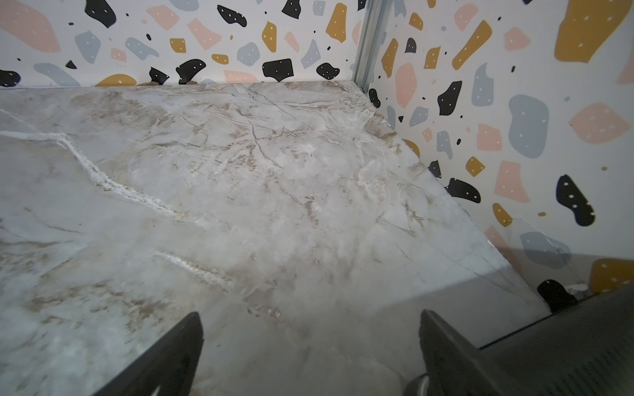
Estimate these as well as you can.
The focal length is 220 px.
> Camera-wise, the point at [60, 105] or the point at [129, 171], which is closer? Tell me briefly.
The point at [129, 171] is the nearer one.
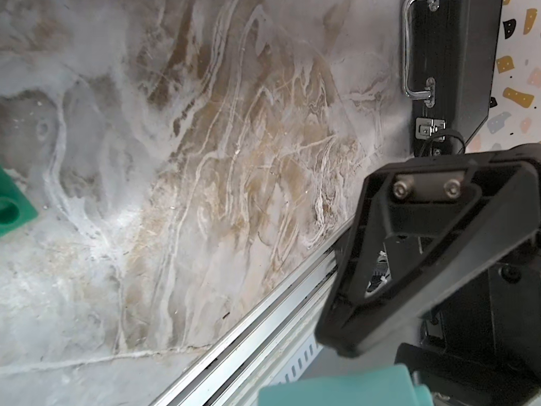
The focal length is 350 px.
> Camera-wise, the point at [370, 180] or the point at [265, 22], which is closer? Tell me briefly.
The point at [370, 180] is the nearer one.
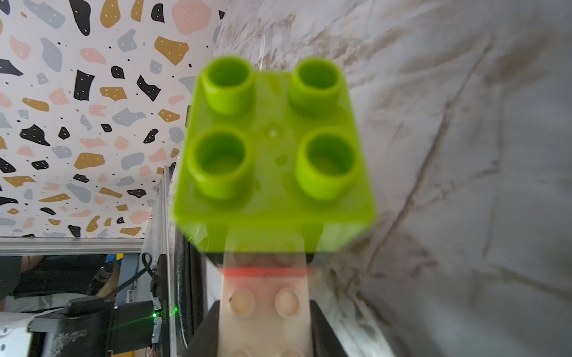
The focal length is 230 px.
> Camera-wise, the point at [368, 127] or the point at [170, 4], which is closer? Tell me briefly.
The point at [368, 127] is the nearer one.
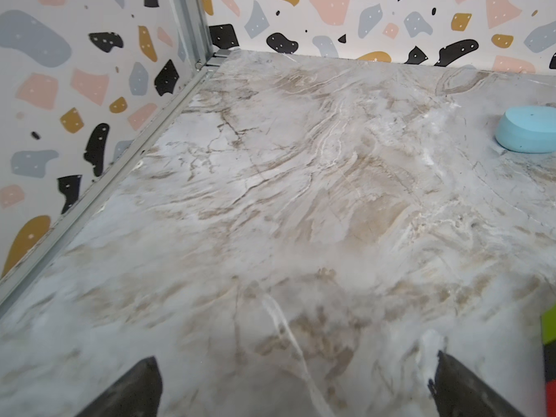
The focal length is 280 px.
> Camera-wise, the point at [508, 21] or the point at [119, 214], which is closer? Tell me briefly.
The point at [119, 214] is the nearer one.
